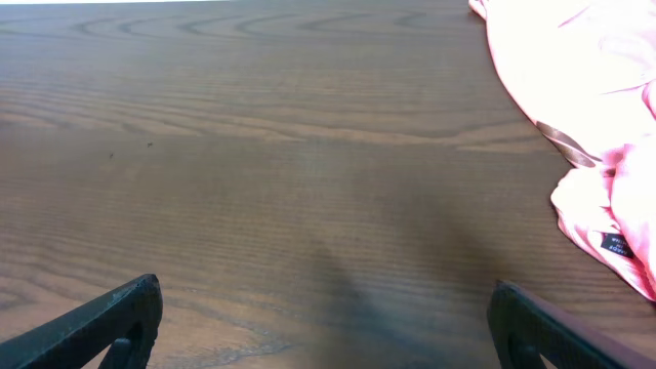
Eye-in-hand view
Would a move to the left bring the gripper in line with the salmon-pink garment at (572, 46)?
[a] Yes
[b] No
b
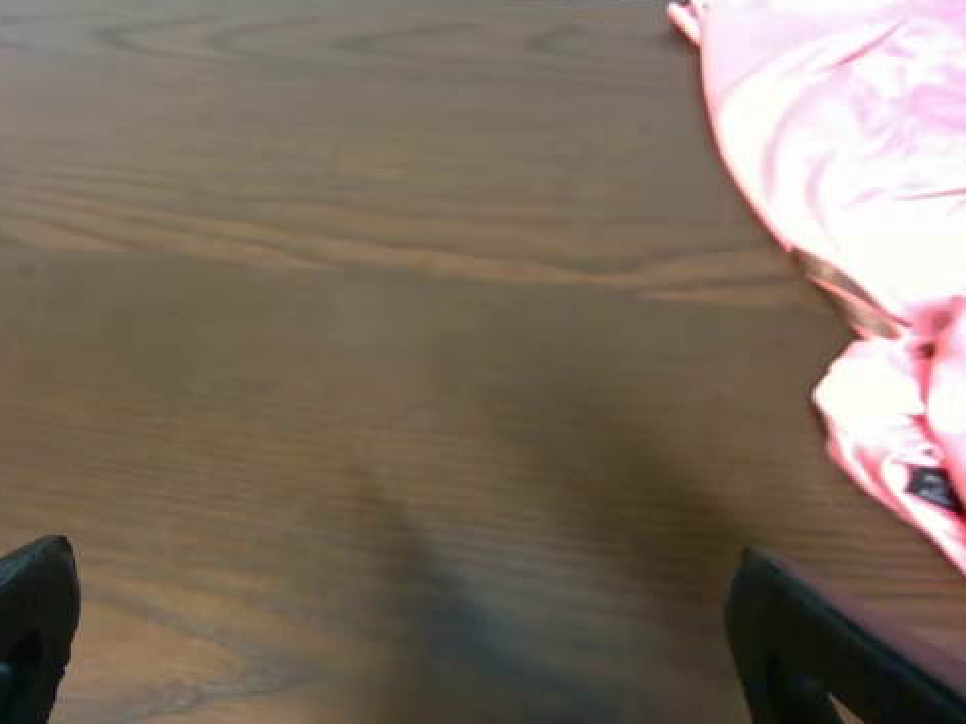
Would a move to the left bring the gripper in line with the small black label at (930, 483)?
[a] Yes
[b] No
b
